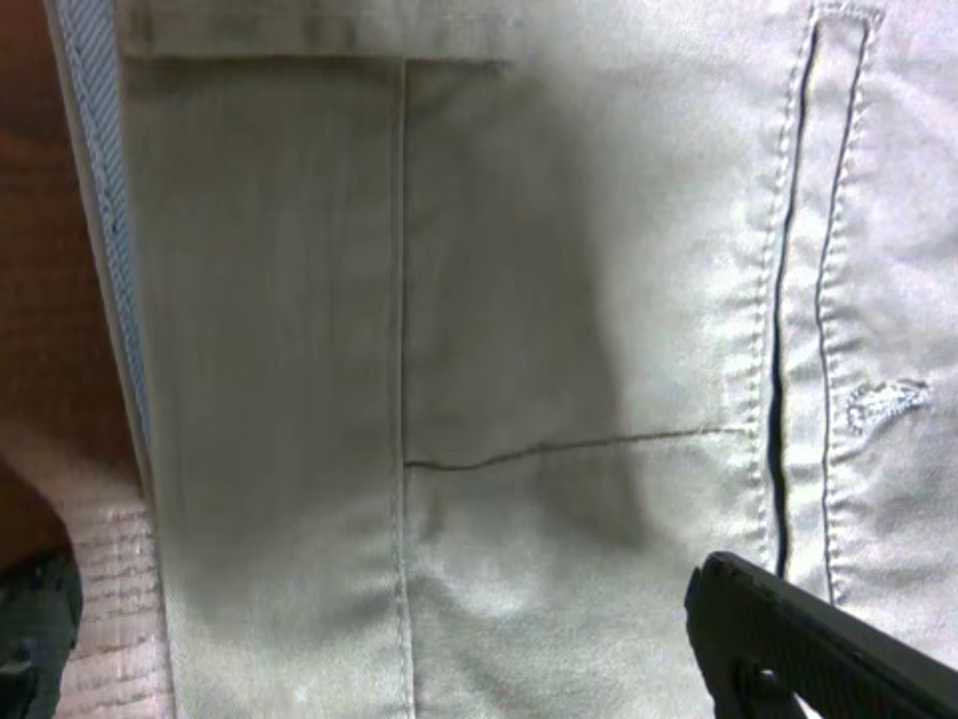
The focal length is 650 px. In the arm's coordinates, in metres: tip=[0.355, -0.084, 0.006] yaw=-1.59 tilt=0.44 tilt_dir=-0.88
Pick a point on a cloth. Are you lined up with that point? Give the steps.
Cloth: at (575, 252)
Where the gripper would land: (353, 549)
Gap right in the image ≈ 0.041 m
Gap up in the image ≈ 0.049 m
Image right, in the arm's axes = (cos(yaw), sin(yaw)) = (cos(-1.59), sin(-1.59)) = (-0.019, -1.000)
Image up, in the arm's axes = (-sin(yaw), cos(yaw)) = (1.000, -0.019)
Move = gap right × image right + gap up × image up = 0.041 × (-0.019, -1.000) + 0.049 × (1.000, -0.019) = (0.048, -0.042) m
New position = tip + move = (0.355, -0.084) + (0.048, -0.042) = (0.403, -0.126) m
Length of the move = √(0.048² + (-0.042)²) = 0.064 m
Lined up (within 0.02 m)? 0.064 ≥ 0.02, so no
